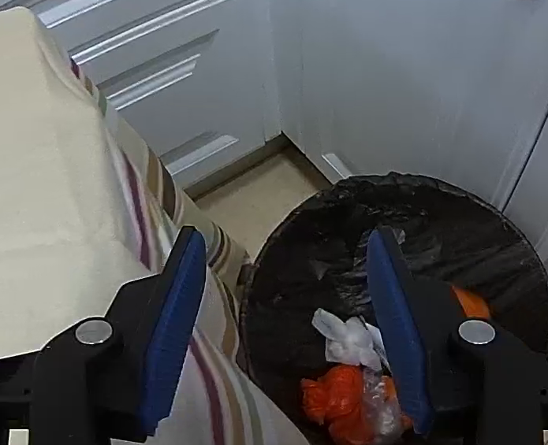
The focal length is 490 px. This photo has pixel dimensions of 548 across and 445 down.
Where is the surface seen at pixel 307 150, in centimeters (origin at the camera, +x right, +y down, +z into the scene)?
(5.5, -11.6, 78.0)

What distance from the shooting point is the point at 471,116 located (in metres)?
0.408

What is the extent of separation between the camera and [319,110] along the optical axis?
0.667m

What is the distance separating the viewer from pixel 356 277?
474 millimetres

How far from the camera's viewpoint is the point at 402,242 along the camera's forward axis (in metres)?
0.482

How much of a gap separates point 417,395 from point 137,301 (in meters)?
0.058

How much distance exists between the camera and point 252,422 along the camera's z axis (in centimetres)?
21.0

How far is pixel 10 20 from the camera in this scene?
26.8cm

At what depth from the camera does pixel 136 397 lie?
7.5cm

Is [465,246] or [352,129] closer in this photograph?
[465,246]

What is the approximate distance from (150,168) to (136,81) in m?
0.212

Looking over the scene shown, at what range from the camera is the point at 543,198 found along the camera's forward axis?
388 millimetres

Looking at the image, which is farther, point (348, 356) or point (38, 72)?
point (348, 356)

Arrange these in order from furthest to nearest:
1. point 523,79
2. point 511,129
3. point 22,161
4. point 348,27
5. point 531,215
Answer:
point 348,27 → point 531,215 → point 511,129 → point 523,79 → point 22,161

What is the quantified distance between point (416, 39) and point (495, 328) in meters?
0.388

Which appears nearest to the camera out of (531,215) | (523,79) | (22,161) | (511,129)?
(22,161)

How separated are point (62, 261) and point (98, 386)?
4.00 inches

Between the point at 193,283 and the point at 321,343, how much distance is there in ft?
1.122

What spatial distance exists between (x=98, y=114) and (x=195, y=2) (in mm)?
381

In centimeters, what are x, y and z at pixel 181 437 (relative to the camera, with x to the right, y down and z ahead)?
(-2.9, 7.0, 14.4)

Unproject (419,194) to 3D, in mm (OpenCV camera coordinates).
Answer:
(138, -24, 450)

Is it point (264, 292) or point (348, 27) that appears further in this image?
point (348, 27)

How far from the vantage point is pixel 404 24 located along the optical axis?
0.412 meters
